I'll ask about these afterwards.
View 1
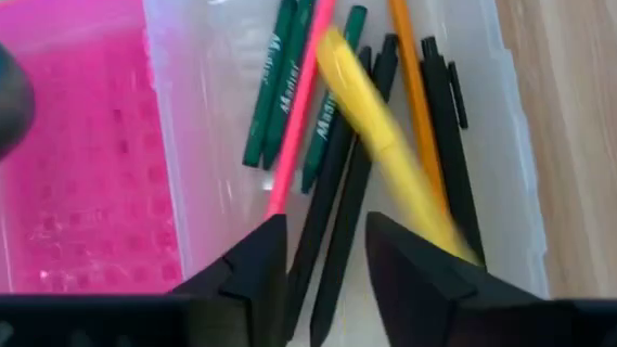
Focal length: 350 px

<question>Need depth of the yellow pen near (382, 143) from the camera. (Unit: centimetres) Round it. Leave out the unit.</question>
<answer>15</answer>
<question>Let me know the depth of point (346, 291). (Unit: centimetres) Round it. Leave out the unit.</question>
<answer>16</answer>
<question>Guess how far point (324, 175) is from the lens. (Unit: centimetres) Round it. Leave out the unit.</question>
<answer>16</answer>
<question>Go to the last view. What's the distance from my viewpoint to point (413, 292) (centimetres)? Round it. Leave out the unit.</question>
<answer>7</answer>
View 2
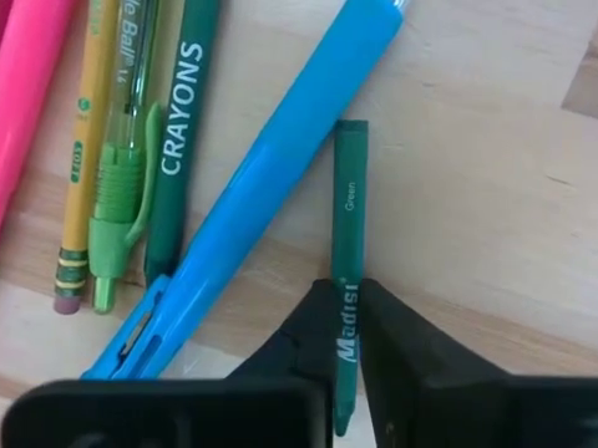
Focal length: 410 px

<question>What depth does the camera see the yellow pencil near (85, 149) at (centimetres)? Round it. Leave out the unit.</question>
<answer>10</answer>
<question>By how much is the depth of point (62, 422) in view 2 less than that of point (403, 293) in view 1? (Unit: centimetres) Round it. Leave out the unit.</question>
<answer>4</answer>
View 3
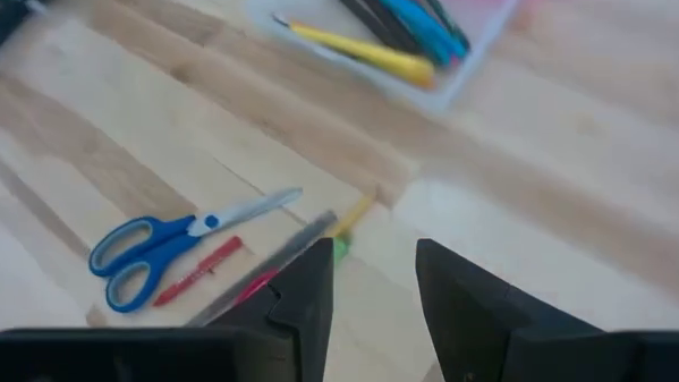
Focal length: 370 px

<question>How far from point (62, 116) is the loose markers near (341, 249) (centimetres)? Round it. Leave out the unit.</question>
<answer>36</answer>
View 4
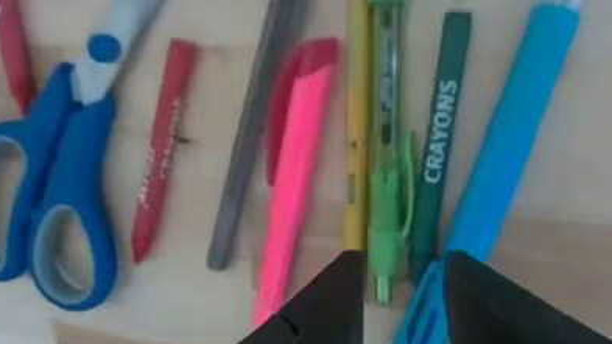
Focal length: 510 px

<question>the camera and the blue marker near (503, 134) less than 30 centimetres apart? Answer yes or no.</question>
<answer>yes</answer>
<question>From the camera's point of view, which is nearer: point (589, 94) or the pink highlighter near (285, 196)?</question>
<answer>point (589, 94)</answer>
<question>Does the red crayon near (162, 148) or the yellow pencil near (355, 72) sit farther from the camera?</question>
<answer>red crayon</answer>
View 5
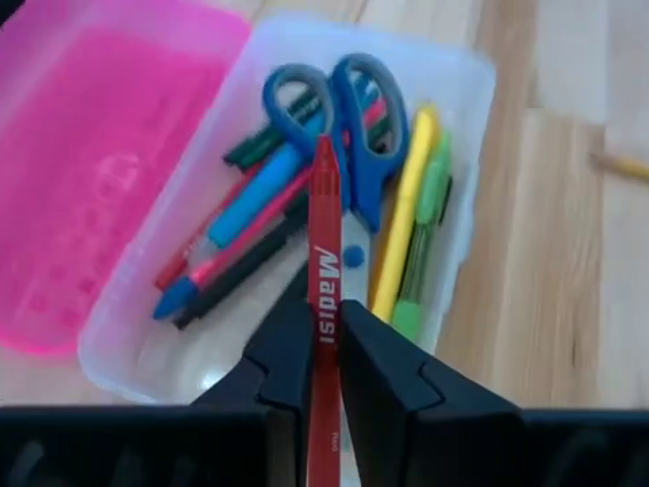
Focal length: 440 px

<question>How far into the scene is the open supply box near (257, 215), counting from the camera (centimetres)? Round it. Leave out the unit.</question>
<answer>21</answer>
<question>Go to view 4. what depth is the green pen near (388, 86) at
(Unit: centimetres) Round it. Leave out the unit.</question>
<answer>16</answer>
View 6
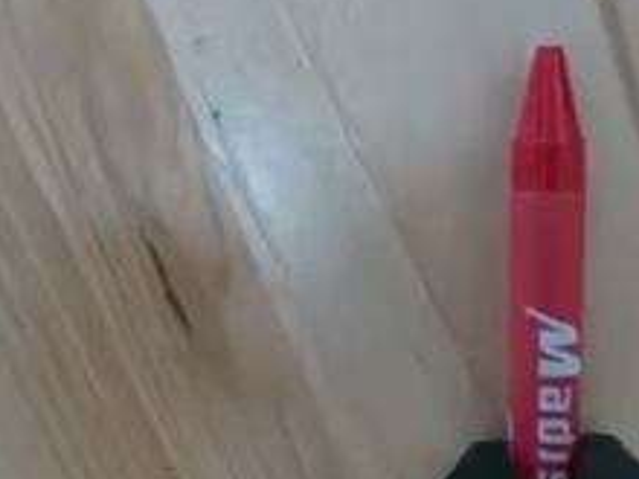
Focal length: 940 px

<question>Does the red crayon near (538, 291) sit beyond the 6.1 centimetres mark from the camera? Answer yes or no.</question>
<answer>yes</answer>
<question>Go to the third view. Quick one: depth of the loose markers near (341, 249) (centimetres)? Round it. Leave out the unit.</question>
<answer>28</answer>
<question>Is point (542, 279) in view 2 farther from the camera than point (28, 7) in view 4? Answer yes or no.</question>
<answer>no</answer>
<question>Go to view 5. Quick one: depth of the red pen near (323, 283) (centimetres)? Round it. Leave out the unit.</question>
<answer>10</answer>
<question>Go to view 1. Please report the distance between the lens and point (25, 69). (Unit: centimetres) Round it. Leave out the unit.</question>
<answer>19</answer>
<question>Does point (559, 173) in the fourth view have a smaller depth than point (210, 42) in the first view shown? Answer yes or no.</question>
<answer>yes</answer>
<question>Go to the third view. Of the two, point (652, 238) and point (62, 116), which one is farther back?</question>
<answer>point (62, 116)</answer>
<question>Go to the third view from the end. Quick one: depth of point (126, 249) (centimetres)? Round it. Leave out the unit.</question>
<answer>21</answer>
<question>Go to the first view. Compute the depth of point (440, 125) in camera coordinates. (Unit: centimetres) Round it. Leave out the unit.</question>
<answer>15</answer>
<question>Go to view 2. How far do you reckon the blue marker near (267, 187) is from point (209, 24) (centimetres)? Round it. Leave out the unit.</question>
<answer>4</answer>
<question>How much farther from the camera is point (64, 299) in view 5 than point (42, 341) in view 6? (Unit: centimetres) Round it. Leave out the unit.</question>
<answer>11</answer>
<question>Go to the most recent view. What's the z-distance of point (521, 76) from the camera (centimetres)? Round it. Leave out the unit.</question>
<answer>8</answer>
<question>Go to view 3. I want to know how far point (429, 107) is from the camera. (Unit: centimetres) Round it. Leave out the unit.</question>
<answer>30</answer>
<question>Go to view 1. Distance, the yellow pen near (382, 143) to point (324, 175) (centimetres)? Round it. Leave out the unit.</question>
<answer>3</answer>
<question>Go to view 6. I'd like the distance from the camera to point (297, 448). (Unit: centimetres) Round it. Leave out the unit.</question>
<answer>9</answer>
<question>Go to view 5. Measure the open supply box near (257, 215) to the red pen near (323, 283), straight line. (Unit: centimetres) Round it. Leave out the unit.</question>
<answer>12</answer>
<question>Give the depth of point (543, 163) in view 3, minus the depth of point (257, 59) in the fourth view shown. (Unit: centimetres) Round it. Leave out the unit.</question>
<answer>10</answer>
